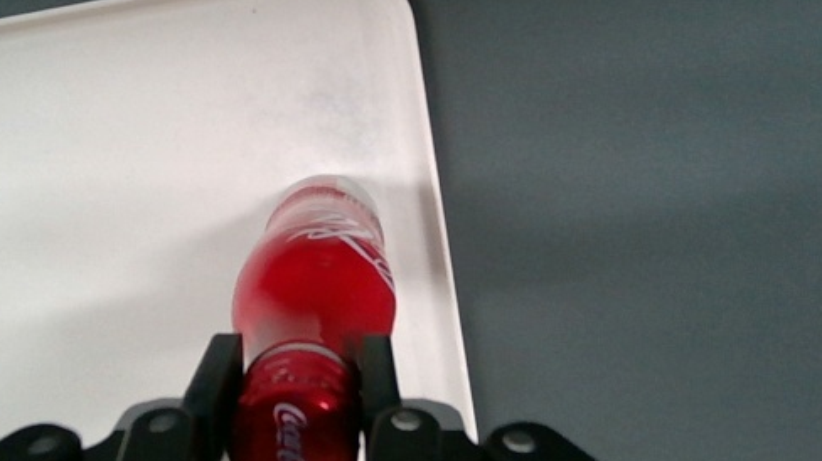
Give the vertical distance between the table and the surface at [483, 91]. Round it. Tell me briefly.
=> The surface at [483, 91] is 0 in above the table.
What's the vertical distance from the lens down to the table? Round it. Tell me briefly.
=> The camera is 12 in above the table.
